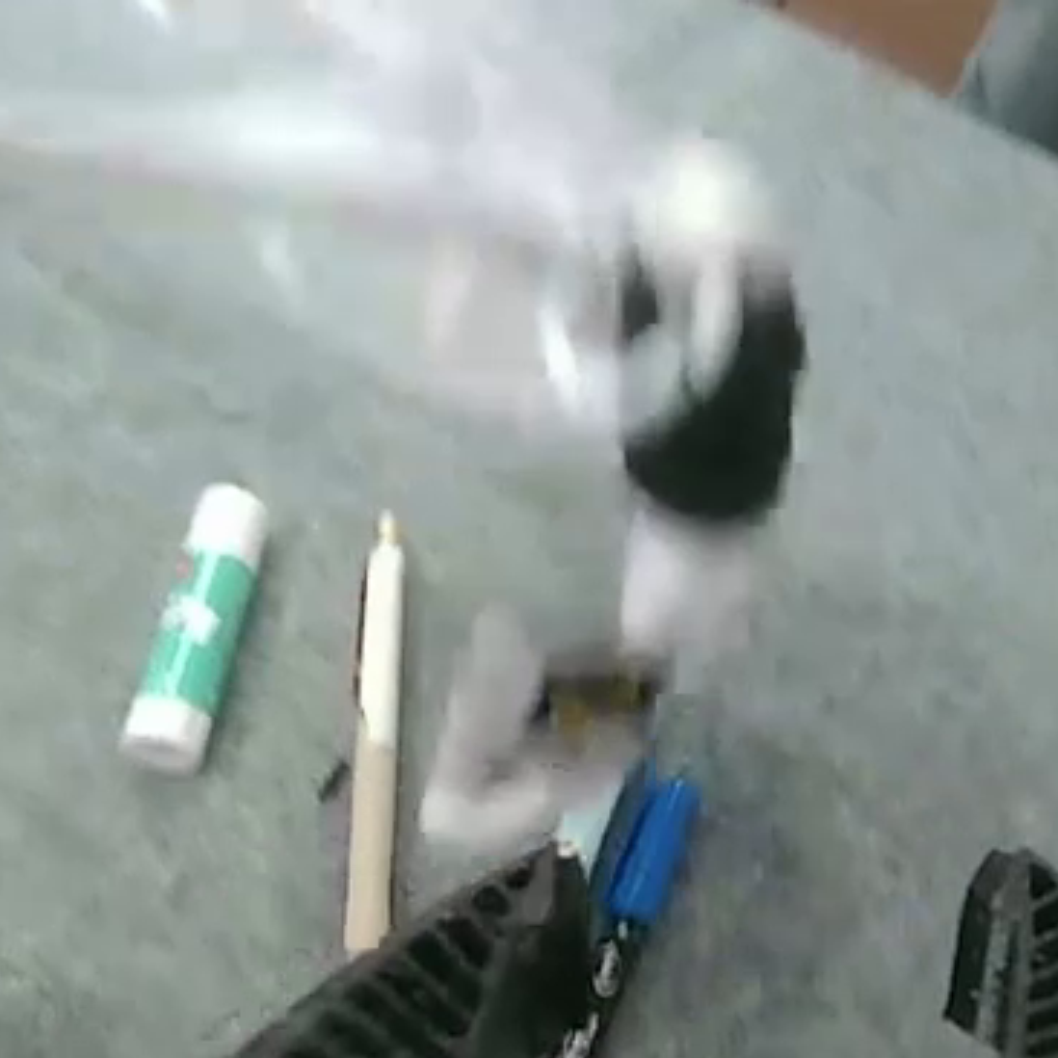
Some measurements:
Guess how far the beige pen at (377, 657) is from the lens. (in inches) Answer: about 14.3 inches
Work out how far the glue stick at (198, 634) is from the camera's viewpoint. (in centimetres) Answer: about 35.4 centimetres
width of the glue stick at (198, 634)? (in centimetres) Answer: about 2.0 centimetres
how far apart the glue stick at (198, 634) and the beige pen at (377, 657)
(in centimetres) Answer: about 4.7 centimetres
